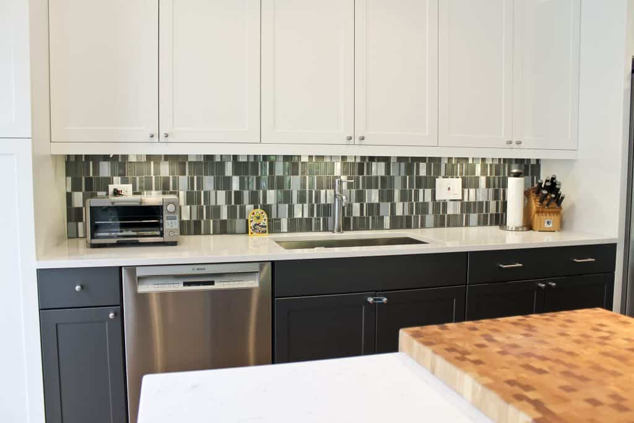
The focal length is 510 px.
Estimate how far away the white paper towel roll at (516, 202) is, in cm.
307.2
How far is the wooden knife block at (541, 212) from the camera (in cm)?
306.1
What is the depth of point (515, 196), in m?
3.074
